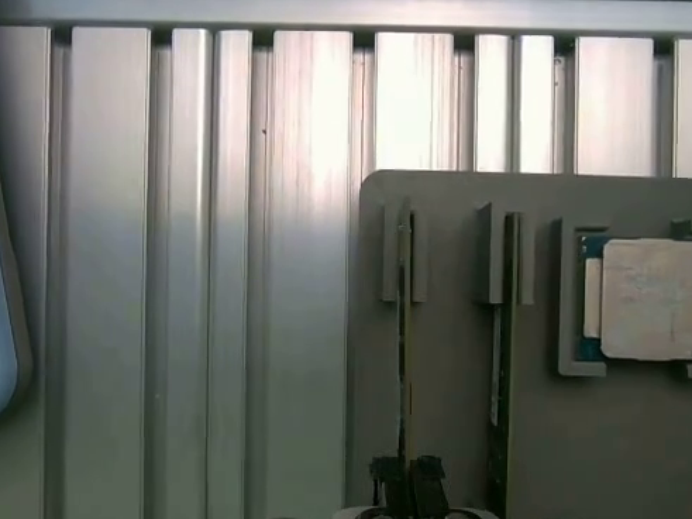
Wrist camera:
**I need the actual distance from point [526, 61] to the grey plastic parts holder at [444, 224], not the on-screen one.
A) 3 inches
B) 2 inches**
A)

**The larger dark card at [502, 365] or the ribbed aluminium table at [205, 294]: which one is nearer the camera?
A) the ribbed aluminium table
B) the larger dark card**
B)

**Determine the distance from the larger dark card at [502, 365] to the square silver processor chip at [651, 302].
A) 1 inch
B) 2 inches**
B)

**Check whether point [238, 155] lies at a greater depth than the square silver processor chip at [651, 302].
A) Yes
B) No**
A)

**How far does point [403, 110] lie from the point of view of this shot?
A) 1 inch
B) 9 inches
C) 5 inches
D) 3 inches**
B)

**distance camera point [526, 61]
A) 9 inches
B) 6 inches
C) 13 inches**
A)

